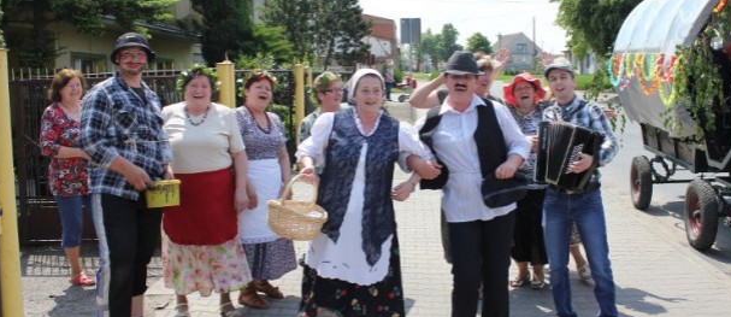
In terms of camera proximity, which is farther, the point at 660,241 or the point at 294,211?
the point at 660,241

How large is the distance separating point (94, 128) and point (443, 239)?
2591 millimetres

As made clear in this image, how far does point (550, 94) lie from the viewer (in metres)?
5.88

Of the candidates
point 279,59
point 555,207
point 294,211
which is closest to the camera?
point 294,211

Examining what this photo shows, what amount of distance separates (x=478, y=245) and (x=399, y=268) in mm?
503

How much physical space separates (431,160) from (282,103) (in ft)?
31.2

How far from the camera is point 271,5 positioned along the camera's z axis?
121ft

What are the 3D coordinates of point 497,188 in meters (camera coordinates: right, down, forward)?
(0.76, 0.17, 4.15)

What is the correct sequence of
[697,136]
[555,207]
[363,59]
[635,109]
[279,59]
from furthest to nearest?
1. [363,59]
2. [279,59]
3. [635,109]
4. [697,136]
5. [555,207]

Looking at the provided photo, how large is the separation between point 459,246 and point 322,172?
36.2 inches

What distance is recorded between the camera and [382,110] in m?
4.24

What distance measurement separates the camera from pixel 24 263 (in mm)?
7092

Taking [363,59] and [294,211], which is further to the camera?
[363,59]

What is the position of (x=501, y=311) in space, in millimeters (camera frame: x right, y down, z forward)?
(817, 917, 4374)

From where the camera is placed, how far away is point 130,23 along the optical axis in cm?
1305

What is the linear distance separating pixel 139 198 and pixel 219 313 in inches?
56.7

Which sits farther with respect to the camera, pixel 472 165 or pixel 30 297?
pixel 30 297

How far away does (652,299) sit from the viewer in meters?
5.81

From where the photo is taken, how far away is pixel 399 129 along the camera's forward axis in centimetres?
411

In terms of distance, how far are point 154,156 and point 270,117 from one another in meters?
1.32

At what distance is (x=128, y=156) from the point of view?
4.39m

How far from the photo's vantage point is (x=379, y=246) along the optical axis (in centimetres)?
401

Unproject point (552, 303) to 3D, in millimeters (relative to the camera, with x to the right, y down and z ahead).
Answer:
(1472, 1139, 5738)
